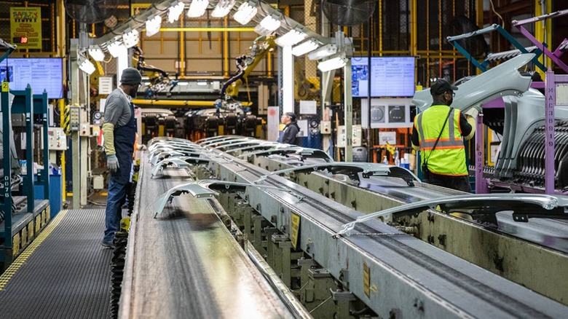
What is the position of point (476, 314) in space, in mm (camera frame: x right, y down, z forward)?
(464, 373, 1730)

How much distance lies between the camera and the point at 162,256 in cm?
253

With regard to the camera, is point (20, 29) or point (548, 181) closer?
point (548, 181)

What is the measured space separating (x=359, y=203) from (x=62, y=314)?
6.68ft

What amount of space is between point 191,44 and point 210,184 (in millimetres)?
22600

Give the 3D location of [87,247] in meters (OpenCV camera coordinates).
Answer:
(-1.90, 0.85, 6.94)

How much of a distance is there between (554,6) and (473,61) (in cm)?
602

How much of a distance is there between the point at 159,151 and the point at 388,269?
586 centimetres

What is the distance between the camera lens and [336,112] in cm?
1270

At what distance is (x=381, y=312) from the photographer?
2.22 m

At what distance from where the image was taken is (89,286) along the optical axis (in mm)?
5367

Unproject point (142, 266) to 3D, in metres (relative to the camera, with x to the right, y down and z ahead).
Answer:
(-0.47, 0.35, 2.37)

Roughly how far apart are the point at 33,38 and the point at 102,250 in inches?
375

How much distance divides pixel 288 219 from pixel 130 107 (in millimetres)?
3382

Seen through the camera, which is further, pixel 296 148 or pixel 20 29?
pixel 20 29

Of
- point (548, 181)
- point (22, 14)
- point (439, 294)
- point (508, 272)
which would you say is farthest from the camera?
point (22, 14)

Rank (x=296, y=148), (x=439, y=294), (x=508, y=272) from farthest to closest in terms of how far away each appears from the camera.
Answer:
(x=296, y=148) > (x=508, y=272) > (x=439, y=294)

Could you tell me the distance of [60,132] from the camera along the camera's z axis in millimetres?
10648

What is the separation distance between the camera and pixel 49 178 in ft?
32.0

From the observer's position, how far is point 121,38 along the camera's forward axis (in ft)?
33.7

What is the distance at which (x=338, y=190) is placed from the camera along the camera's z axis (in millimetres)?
5137

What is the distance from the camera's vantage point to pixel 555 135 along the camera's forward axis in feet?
23.5
